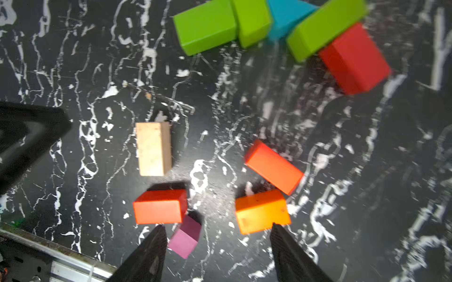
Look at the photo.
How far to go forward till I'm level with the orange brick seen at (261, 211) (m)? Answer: 0.068m.
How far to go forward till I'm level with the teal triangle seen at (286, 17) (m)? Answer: 0.126m.
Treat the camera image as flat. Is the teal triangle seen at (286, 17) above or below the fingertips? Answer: Above.
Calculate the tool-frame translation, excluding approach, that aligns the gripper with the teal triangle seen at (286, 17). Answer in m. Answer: Right by 0.063m; up by 0.121m.
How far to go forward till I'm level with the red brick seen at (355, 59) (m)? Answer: 0.112m.
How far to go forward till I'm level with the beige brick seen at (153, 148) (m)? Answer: 0.095m.
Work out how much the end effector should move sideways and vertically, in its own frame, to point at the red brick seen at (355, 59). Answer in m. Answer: Right by 0.131m; up by 0.087m.
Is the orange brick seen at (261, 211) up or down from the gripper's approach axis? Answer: Down.
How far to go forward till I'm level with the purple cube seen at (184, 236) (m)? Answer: 0.063m.
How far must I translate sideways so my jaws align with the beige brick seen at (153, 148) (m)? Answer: Left by 0.077m.
